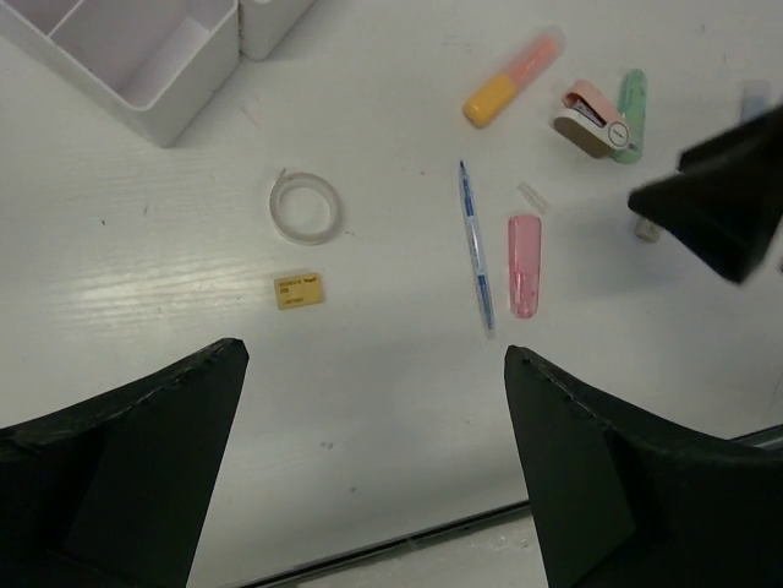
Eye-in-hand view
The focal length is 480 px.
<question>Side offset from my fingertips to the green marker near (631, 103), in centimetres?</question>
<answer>21.8 centimeters to the right</answer>
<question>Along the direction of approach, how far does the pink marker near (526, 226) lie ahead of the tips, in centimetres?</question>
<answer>21.7 centimeters</answer>
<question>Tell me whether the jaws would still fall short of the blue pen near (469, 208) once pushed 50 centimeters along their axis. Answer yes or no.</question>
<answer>no</answer>
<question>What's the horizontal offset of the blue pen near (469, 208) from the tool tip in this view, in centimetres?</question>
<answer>6.7 centimeters to the right</answer>
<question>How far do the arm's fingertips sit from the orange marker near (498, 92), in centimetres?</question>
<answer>31.0 centimeters</answer>
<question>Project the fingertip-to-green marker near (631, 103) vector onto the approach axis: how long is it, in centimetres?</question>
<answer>32.4 centimeters</answer>
